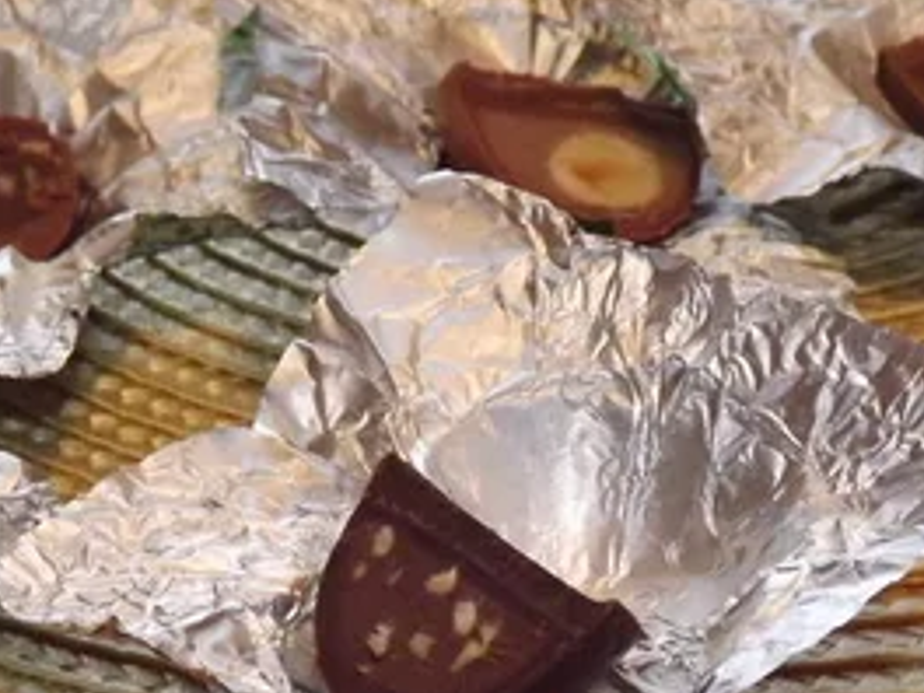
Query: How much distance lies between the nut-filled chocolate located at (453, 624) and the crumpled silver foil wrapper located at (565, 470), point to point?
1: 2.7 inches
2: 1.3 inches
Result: 2
